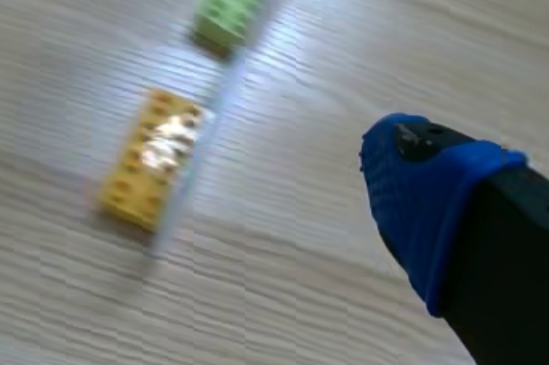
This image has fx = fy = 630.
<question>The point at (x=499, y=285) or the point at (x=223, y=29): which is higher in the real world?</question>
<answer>The point at (x=499, y=285) is higher.</answer>
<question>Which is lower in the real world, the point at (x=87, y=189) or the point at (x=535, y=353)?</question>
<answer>The point at (x=87, y=189) is lower.</answer>
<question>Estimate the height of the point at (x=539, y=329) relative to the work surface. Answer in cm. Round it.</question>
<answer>Its height is 24 cm.</answer>
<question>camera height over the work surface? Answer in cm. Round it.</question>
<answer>The camera is at 32 cm.</answer>
